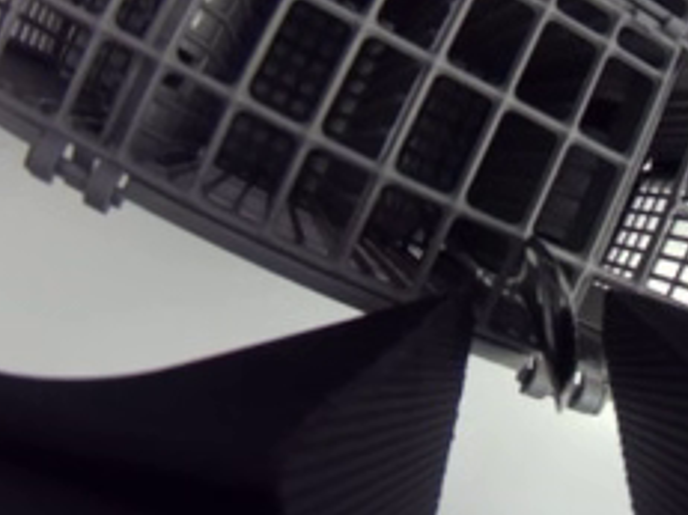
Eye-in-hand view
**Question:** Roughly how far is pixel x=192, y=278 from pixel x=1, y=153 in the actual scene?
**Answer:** 3.3 in

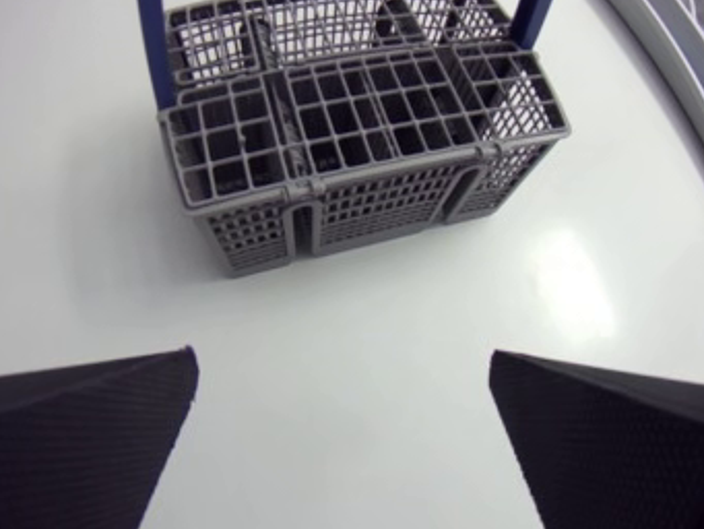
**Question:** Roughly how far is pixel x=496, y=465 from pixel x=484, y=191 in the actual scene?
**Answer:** 7.4 in

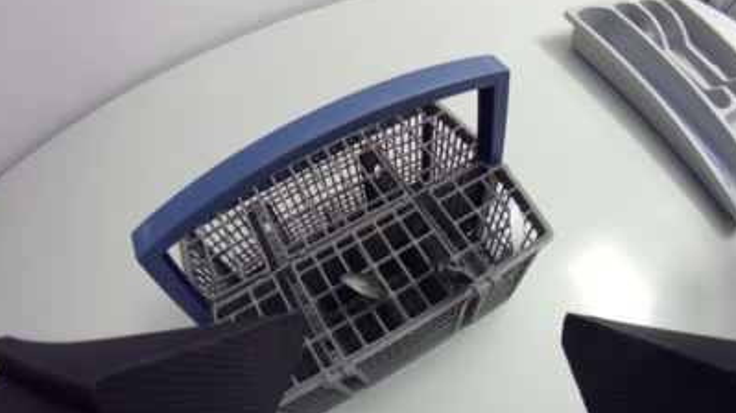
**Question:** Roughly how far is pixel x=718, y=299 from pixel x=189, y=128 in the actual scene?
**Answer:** 25.5 in

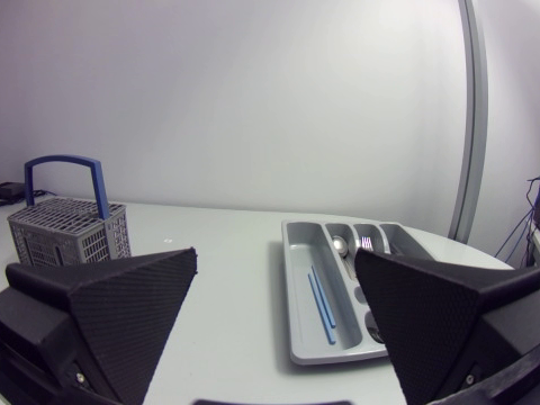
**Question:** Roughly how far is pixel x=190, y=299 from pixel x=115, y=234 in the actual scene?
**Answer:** 6.5 in

